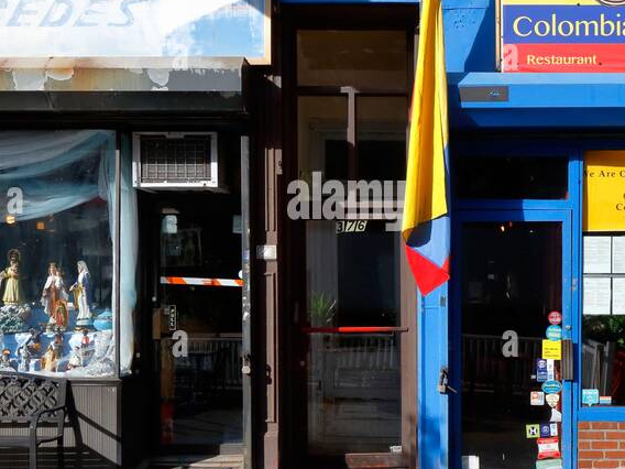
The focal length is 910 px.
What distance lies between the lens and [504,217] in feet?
25.4

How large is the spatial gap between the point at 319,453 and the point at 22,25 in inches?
179

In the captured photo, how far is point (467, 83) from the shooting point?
7.44 meters

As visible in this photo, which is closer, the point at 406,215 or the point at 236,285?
the point at 406,215

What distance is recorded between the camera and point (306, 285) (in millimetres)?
8266

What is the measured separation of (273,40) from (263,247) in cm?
178

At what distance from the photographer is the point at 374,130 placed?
27.2ft

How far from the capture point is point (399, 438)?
817 centimetres

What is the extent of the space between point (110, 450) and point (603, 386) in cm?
426

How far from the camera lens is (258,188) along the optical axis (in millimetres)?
7850

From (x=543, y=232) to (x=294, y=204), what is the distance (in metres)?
2.19

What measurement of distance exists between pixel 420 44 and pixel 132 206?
296 cm

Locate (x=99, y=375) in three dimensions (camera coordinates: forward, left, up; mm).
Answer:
(8077, 1874, -1251)

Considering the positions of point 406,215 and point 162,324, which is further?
point 162,324

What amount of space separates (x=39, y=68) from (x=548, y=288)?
4.64 metres

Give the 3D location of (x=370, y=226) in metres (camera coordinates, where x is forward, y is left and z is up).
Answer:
(8.22, -0.53, 0.07)

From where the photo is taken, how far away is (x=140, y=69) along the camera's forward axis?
745 cm

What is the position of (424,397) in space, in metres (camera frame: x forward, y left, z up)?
(7.67, -0.95, -1.39)

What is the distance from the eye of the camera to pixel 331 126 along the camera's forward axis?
27.2 feet

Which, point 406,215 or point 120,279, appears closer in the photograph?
point 406,215

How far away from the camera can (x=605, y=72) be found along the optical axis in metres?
7.56
